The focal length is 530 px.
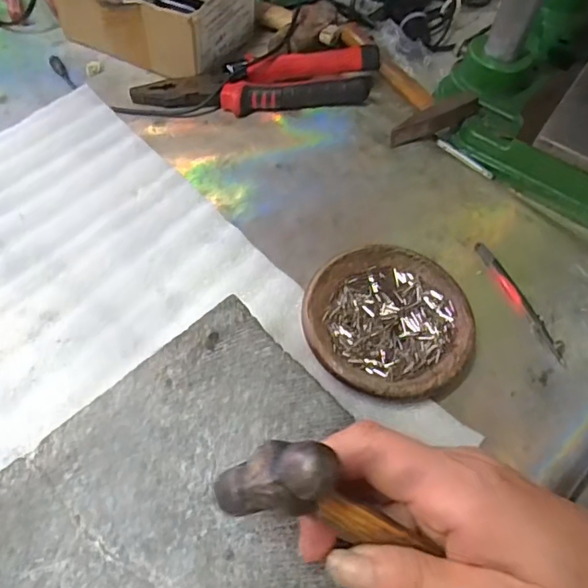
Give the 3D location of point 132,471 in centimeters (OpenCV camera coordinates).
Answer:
(-7.4, 8.1, 24.2)

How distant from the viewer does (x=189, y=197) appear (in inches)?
16.37

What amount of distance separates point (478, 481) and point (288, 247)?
25.4cm

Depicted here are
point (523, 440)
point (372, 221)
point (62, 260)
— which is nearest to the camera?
point (523, 440)

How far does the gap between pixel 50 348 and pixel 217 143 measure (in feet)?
0.73

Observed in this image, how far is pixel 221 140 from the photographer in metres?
0.46

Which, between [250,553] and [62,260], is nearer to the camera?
[250,553]

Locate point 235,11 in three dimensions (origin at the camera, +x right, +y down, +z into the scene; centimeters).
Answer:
(-5.6, -27.0, 50.6)

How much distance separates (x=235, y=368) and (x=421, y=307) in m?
0.15

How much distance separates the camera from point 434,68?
1.850 ft

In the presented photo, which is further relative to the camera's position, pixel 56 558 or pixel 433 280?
pixel 433 280

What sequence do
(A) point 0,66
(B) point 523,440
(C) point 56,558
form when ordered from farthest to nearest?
(A) point 0,66, (B) point 523,440, (C) point 56,558

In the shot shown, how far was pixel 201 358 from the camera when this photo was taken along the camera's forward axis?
0.905 feet

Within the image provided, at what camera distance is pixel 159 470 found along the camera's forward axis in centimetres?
24.4

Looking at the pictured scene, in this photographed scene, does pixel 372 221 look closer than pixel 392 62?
Yes

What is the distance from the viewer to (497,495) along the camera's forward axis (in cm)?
17.3

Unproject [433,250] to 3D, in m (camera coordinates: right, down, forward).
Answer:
(0.109, -0.034, 0.414)

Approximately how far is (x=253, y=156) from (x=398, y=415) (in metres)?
0.25

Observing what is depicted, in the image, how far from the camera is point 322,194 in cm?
43.2

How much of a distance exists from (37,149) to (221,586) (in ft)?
1.19

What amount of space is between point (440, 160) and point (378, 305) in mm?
179

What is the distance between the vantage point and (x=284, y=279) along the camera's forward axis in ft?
1.24

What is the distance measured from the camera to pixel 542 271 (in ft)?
1.32
